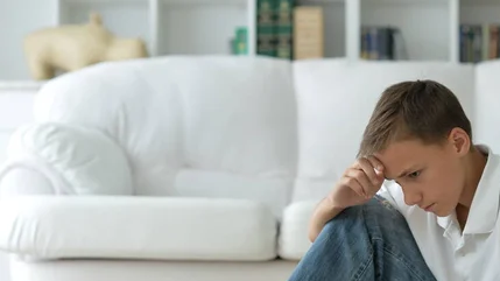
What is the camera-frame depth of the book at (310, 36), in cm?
388.7
